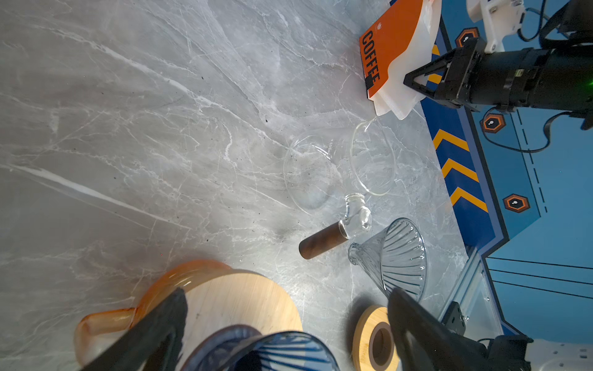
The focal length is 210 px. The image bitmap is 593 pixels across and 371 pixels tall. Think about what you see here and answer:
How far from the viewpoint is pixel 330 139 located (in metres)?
0.345

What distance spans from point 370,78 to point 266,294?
0.412 metres

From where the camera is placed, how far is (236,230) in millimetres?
242

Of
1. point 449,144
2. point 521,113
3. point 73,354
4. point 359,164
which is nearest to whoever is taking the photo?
point 73,354

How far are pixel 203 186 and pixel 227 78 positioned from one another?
13.1cm

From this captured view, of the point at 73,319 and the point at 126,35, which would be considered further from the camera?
the point at 126,35

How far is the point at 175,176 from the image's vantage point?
0.216 m

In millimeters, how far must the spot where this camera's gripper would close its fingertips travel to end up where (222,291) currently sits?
57

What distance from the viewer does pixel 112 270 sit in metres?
0.180

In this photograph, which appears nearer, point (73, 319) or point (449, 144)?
point (73, 319)

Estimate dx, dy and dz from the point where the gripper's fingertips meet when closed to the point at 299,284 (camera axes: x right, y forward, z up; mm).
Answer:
(15, 183, -78)

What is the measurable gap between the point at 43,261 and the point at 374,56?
51.1 cm

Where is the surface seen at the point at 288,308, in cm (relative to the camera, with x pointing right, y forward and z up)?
(0.0, 15.4, -8.8)

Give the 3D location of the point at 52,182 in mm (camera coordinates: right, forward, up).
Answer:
(-191, 168, -1)

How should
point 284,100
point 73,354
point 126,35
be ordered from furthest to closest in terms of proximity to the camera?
point 284,100 → point 126,35 → point 73,354

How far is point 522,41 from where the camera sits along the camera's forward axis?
434 millimetres

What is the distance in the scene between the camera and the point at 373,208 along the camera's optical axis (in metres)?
0.381

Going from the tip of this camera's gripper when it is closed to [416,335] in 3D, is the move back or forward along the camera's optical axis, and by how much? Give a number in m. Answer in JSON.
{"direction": "back", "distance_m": 0.017}

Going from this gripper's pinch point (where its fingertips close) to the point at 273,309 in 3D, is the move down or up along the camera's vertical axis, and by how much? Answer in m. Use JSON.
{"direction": "down", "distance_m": 0.034}

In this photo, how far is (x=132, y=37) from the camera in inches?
8.34

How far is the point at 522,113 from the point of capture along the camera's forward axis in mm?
462

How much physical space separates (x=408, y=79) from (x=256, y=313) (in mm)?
386

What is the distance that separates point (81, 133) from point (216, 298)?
7.14 inches

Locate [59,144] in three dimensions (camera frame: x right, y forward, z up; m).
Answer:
(-0.191, 0.173, 0.028)

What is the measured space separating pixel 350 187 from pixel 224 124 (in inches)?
8.80

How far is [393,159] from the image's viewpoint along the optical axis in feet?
1.442

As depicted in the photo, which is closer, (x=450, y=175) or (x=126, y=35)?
(x=126, y=35)
